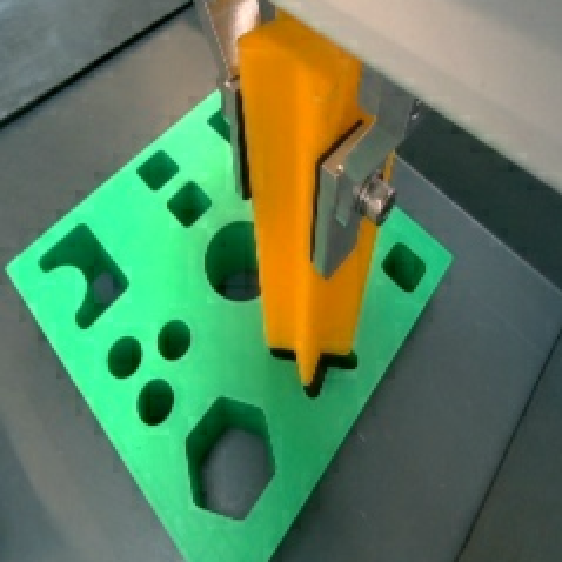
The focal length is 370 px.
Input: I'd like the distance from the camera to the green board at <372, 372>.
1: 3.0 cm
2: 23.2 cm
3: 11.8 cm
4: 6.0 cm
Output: 2
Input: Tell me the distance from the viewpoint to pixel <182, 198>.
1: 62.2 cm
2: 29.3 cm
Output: 2
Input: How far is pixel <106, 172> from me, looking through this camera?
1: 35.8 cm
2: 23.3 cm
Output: 1
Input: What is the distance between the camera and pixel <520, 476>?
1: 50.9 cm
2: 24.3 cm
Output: 2
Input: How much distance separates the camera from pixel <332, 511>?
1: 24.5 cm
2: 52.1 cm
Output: 1
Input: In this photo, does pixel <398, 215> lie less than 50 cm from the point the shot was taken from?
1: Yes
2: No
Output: 1
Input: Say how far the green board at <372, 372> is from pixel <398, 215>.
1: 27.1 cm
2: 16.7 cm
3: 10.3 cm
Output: 3
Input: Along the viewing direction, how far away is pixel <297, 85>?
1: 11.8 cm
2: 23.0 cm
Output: 1
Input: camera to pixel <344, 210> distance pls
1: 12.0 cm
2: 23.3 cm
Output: 1
